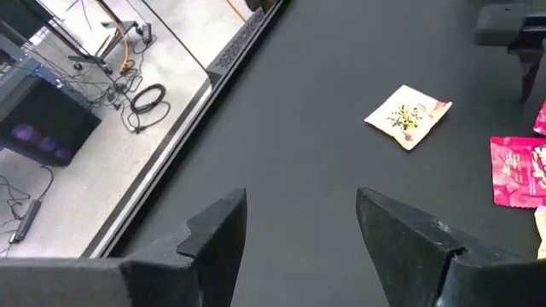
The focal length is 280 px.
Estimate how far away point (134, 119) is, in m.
2.065
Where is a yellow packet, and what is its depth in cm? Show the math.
Pixel: (410, 112)
Endpoints: (390, 96), (428, 130)
Apparent span = √((428 - 390)² + (130 - 96)²) = 51 px
True span ≈ 7.1 cm
Depth = focal length × true span / apparent span = 280 × 7.1 / 51 = 39.0 cm
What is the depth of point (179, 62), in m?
2.286
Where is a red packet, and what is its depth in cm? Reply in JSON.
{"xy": [518, 153], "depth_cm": 30.1}
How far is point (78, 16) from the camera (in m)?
2.846
